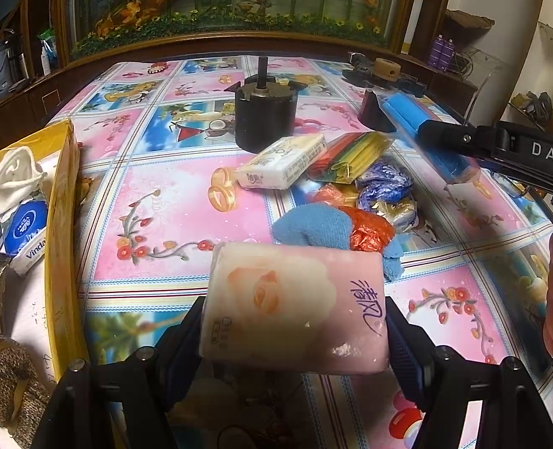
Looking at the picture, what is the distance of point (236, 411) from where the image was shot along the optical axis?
0.102 meters

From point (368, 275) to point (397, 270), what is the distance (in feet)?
0.234

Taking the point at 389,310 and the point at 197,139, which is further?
the point at 197,139

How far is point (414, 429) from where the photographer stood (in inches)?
3.64

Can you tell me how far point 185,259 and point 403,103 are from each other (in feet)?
0.638

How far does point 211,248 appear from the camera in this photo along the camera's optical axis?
16.8 centimetres

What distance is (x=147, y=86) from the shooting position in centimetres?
38.3

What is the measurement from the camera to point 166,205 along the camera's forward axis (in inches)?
7.52

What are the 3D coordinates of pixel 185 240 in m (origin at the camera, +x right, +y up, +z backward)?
(-0.062, -0.011, -0.170)

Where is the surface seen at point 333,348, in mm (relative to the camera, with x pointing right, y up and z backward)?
(20, -45, -85)

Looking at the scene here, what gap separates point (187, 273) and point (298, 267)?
0.273 ft

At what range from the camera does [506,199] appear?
0.243 m

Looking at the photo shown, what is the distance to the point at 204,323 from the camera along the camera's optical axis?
0.305 ft

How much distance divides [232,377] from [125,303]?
0.078m

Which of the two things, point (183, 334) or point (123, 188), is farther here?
point (123, 188)

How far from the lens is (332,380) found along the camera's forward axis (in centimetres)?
11.5

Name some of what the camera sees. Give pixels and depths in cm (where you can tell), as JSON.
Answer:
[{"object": "yellow cardboard box", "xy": [61, 216]}, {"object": "black cylindrical motor", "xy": [264, 119], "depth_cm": 21.6}]

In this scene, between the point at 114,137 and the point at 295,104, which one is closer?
the point at 295,104
